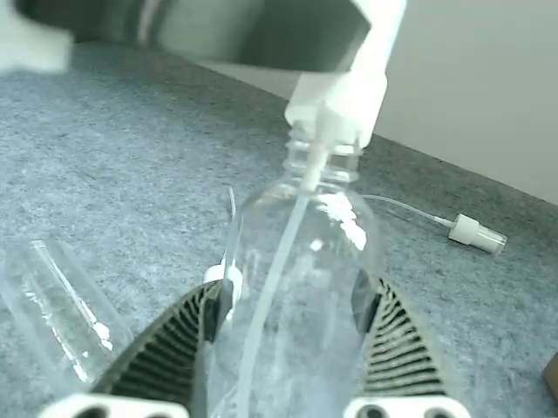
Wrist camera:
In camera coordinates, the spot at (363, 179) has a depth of four hundred four millimetres.
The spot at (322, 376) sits one hundred forty-one millimetres from the camera.
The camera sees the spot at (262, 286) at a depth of one hundred thirty-two millimetres.
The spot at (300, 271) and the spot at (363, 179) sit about two hundred ninety millimetres from each other.
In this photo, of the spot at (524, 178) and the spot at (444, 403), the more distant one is the spot at (524, 178).
